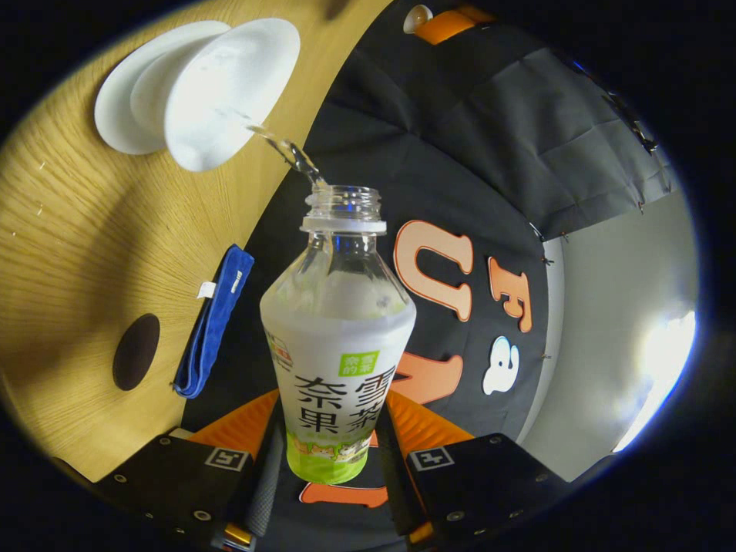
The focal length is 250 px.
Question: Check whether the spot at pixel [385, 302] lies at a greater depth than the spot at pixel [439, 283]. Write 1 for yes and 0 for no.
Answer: 0

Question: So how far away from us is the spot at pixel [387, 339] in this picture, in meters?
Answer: 0.067 metres

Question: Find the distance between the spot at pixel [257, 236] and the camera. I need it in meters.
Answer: 0.500 metres

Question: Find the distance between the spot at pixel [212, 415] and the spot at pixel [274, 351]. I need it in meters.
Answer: 0.495 metres

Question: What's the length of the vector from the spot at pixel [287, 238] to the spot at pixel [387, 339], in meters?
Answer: 0.507 metres

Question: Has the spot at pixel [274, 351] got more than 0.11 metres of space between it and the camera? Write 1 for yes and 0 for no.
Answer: 0

